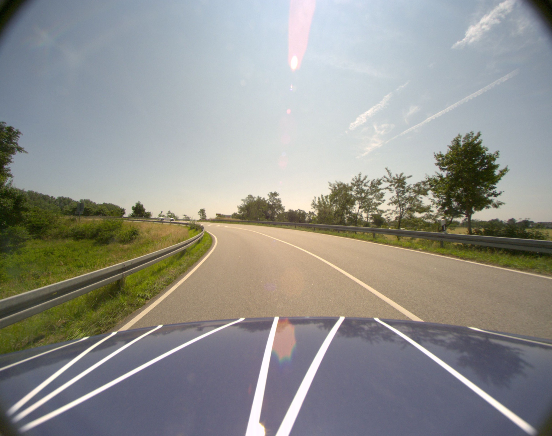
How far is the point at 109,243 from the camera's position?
113ft

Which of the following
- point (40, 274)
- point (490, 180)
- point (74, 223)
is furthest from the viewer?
point (74, 223)

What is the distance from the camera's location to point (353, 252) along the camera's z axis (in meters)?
8.51

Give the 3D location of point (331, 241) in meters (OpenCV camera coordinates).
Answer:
(3.41, 1.34, 12.14)

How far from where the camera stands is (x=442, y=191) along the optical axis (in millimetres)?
11368

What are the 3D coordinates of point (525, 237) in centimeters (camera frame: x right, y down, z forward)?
(1046, 73, 817)

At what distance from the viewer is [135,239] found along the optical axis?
30437 millimetres

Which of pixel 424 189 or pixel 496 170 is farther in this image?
pixel 424 189

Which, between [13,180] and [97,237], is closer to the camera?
[13,180]

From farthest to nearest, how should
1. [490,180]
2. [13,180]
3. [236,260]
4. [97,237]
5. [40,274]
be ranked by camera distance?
[97,237], [13,180], [40,274], [490,180], [236,260]

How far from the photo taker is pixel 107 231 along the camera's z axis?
36544 millimetres

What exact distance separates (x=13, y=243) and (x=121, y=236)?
453 inches

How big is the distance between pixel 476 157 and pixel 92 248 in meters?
45.6

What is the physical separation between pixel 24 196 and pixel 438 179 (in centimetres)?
4289

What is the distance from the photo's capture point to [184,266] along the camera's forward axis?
6867 millimetres

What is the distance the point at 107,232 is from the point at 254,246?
38173 millimetres

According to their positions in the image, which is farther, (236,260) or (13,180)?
(13,180)

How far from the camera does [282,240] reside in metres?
13.3

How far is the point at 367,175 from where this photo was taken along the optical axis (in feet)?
61.9

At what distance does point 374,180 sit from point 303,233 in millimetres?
8627

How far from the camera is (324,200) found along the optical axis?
29.2 meters

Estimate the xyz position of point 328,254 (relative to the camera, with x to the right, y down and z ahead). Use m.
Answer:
(2.18, 1.44, 8.21)

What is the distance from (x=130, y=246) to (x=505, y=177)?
3983 centimetres
